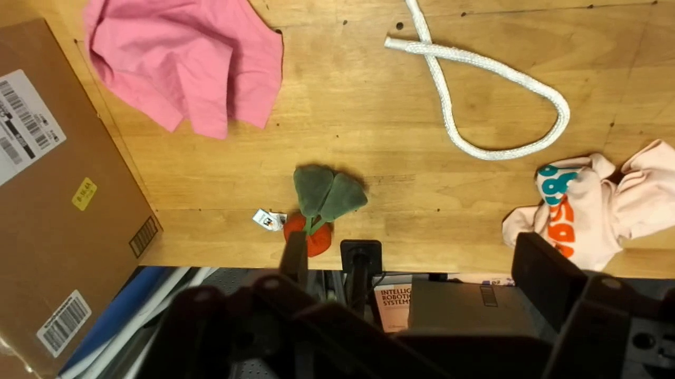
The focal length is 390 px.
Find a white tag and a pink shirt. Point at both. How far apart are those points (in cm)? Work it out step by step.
White tag: pixel (31, 133), depth ≈ 50.3 cm
Pink shirt: pixel (186, 53), depth ≈ 50.3 cm
Offset in the image plane ≈ 22.6 cm
Depth offset = 50.3 - 50.3 = 0.0 cm
Straight-line distance = √(offset in the image plane² + depth offset²) = √(22.6² + 0.0²) = 22.6 cm
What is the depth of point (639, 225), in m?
0.57
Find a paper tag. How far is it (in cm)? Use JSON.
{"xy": [57, 332], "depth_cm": 51.5}
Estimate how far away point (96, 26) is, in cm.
51.6
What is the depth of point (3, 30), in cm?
48.3
